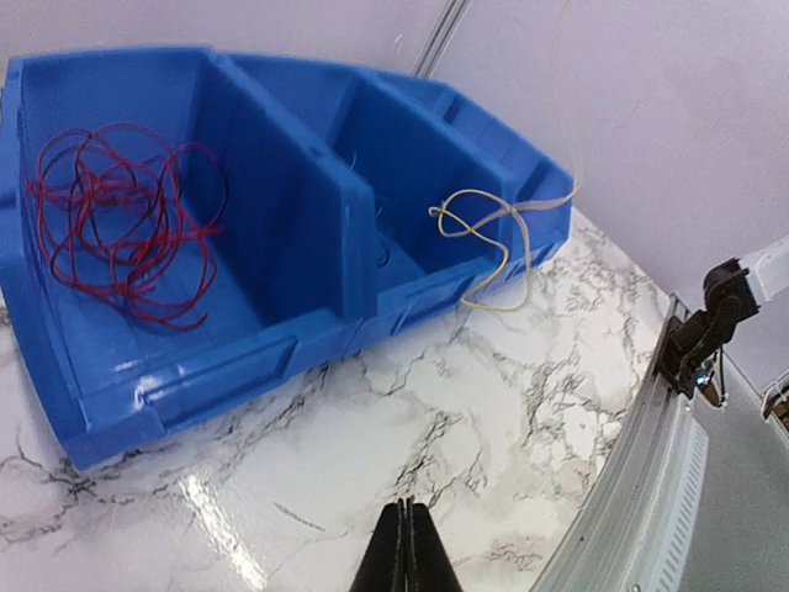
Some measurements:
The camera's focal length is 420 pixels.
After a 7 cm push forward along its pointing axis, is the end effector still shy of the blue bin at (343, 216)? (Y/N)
Y

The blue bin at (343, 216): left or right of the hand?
left

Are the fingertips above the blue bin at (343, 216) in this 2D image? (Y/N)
N

